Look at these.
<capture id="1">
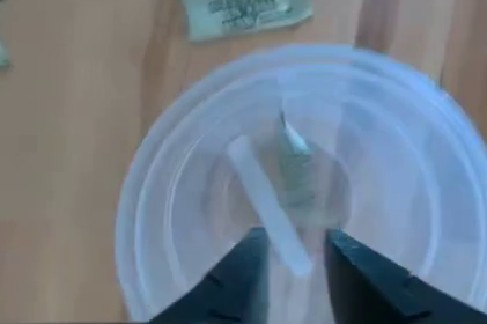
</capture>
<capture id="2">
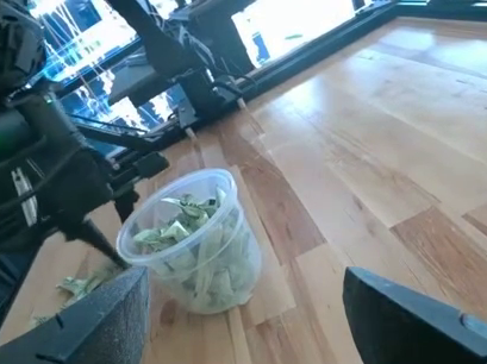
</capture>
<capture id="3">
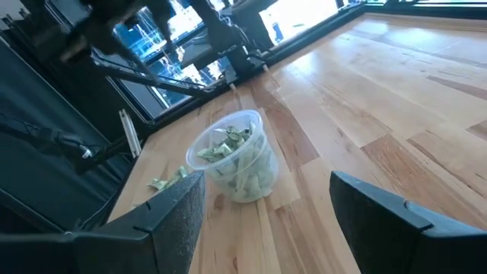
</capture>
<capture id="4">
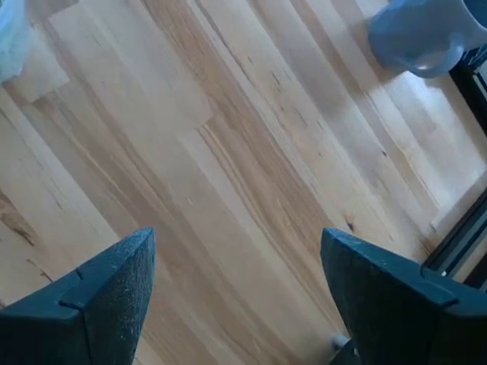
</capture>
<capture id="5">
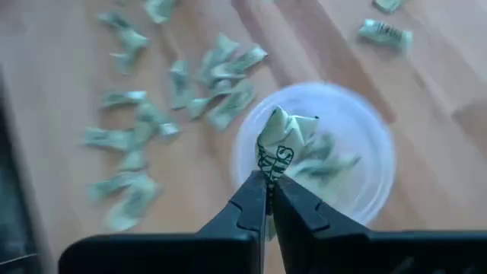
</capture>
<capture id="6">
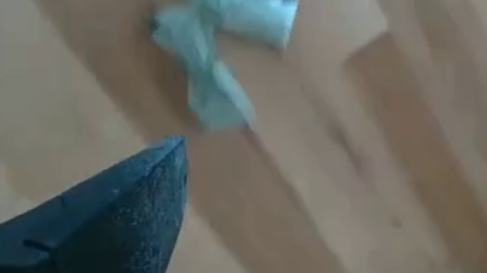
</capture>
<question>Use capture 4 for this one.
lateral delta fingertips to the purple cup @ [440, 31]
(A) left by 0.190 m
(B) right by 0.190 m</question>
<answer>(B) right by 0.190 m</answer>
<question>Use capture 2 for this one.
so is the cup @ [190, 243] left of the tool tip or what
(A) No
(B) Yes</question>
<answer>(B) Yes</answer>
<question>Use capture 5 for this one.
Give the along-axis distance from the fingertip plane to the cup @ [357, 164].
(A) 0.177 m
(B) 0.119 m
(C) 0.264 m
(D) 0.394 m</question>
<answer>(B) 0.119 m</answer>
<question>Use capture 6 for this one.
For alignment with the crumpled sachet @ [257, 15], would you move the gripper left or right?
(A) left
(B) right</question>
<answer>(A) left</answer>
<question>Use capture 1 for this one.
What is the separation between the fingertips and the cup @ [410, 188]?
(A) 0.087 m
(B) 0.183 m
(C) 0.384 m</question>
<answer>(A) 0.087 m</answer>
